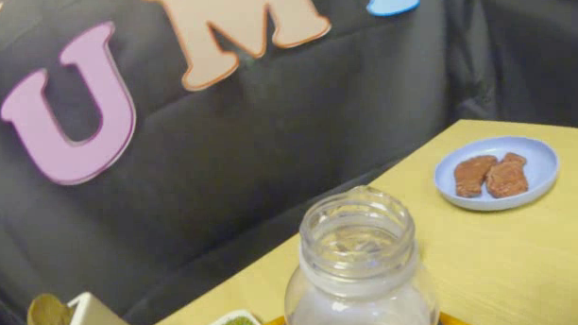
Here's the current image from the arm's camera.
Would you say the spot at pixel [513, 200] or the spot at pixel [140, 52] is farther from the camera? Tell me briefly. It's the spot at pixel [140, 52].
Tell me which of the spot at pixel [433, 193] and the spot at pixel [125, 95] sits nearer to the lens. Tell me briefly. It looks like the spot at pixel [433, 193] is nearer.
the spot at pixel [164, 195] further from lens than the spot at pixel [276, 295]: Yep.
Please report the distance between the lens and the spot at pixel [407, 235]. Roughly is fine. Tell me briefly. It's roughly 88 millimetres from the lens.
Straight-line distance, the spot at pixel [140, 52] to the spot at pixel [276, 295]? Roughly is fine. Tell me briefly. 540 millimetres or so.
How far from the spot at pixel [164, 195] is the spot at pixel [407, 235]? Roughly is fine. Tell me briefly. It's about 552 millimetres.
